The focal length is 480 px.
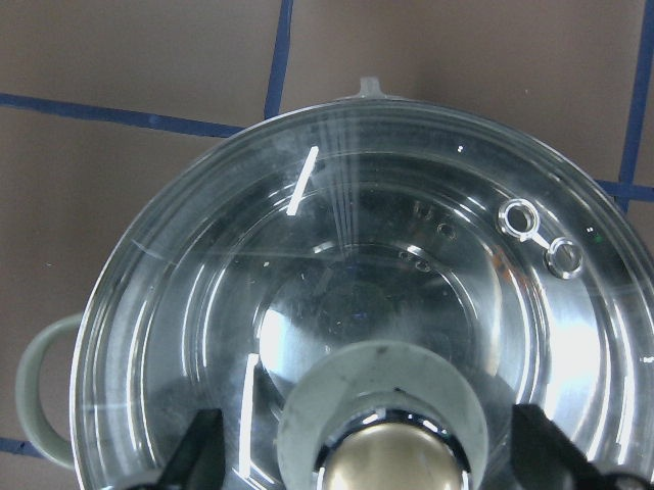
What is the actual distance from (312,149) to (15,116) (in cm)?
25.1

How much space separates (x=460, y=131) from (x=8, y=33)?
0.321 metres

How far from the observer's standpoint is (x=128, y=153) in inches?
12.74

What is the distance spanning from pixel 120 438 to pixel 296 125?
0.470ft

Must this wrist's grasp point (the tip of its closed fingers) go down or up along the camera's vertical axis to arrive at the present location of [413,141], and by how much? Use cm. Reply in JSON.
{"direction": "up", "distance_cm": 9.9}

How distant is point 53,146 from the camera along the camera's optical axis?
324mm

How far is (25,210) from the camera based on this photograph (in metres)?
0.326

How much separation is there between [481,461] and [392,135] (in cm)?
12.2

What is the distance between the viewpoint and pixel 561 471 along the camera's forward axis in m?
0.113

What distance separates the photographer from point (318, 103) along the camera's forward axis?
320 mm

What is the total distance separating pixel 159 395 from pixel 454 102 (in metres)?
0.251

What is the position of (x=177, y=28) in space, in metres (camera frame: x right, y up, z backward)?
(-0.103, 0.147, -0.320)

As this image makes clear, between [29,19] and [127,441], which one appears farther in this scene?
[29,19]

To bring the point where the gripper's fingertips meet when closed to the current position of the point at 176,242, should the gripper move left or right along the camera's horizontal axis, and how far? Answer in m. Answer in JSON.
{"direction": "left", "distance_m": 0.073}

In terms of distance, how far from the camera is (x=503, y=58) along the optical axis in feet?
1.039

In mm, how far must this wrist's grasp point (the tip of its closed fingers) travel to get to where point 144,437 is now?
97

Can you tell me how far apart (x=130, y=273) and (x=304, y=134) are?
0.285 ft

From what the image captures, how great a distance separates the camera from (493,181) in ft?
0.635

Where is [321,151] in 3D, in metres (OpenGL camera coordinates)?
(-0.003, 0.038, -0.193)

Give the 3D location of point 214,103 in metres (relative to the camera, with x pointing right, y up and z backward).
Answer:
(-0.078, 0.096, -0.321)

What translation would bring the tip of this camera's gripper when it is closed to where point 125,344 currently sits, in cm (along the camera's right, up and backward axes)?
(-9.3, 1.8, -3.0)

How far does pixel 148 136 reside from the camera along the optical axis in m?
0.323

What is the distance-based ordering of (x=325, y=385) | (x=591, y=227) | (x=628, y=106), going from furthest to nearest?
(x=628, y=106)
(x=591, y=227)
(x=325, y=385)

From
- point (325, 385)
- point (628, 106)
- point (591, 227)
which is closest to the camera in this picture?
point (325, 385)

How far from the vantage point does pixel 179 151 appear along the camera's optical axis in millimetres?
323

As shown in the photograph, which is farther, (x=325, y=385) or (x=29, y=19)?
(x=29, y=19)

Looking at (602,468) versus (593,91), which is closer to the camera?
(602,468)
